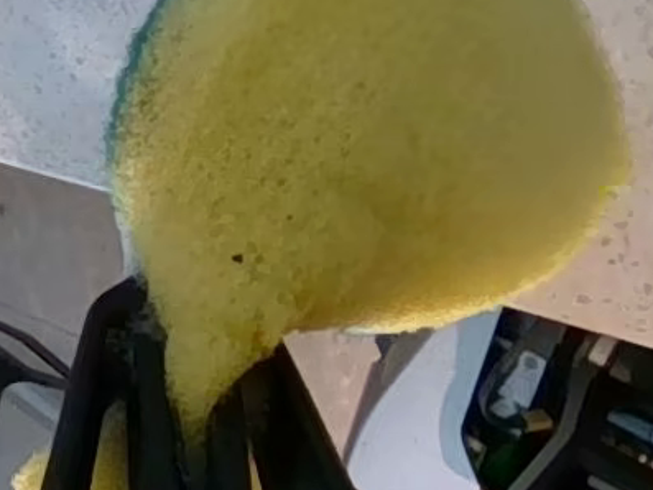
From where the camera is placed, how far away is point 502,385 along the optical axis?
1140 millimetres

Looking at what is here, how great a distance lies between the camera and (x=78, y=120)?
0.44 metres

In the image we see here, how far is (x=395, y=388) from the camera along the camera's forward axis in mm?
1207

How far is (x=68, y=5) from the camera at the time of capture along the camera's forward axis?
0.42m

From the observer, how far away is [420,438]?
1200mm

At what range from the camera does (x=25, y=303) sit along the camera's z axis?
198.2 centimetres

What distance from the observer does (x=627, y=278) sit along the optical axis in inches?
12.68

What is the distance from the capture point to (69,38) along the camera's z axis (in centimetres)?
42.6
